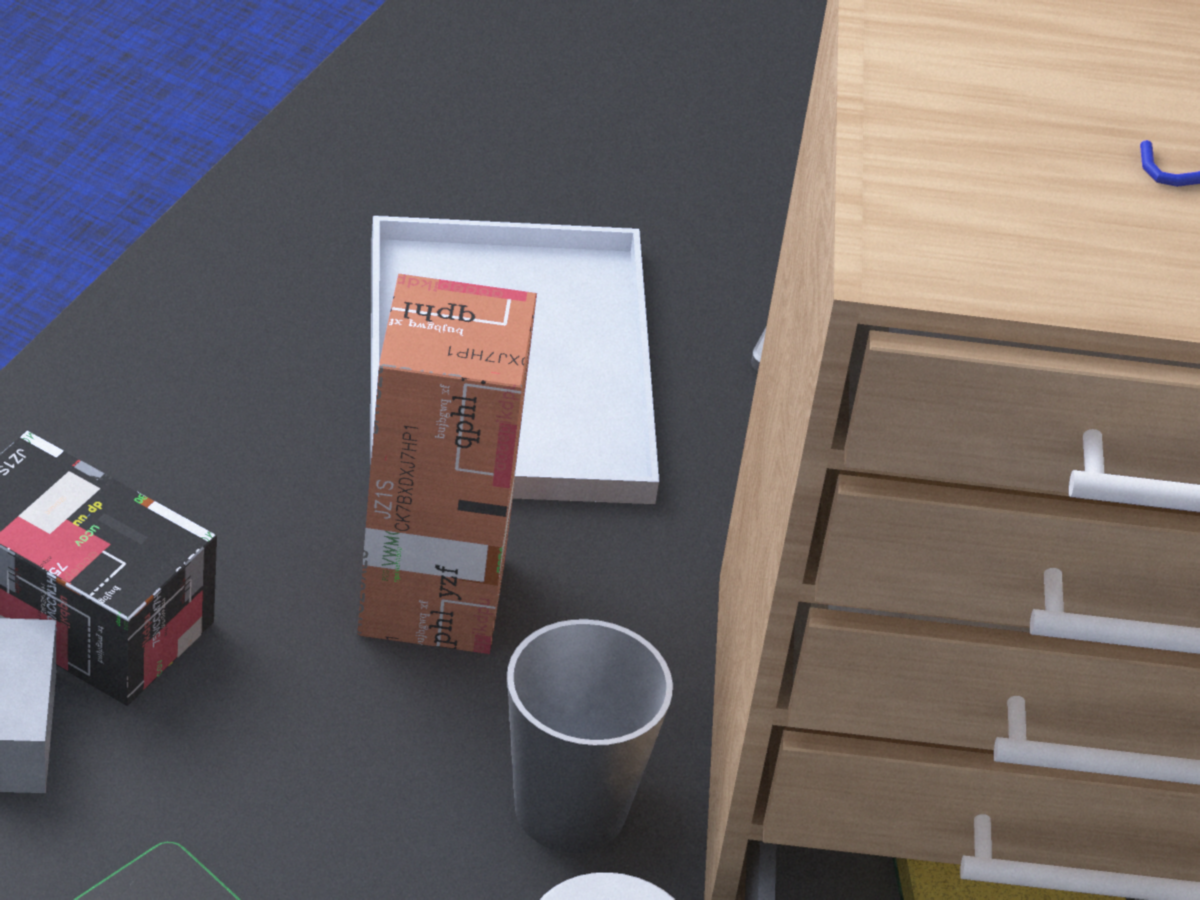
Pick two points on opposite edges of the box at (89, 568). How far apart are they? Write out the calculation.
Real size ≈ 8.5 cm
Endpoints: (56, 630), (133, 490)
Size in the image = √((133 − 56)² + (630 − 490)²) = 160 px
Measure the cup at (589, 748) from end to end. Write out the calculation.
Real size ≈ 11.9 cm
Endpoints: (589, 620), (589, 850)
Size in the image = 850 − 620 = 230 px
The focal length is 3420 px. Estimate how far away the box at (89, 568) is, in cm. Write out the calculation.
Depth = focal length × real size ÷ size in the image = 3420 × 8.5 ÷ 160 = 181.7 cm
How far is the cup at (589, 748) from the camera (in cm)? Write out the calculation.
Depth = focal length × real size ÷ size in the image = 3420 × 11.9 ÷ 230 = 176.9 cm
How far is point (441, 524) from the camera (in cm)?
177.3
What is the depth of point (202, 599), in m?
1.808
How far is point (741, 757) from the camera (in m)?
1.615
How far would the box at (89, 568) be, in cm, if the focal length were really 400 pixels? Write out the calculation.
Depth = focal length × real size ÷ size in the image = 400 × 8.5 ÷ 160 = 21.2 cm
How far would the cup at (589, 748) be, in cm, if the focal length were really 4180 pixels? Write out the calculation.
Depth = focal length × real size ÷ size in the image = 4180 × 11.9 ÷ 230 = 216.3 cm
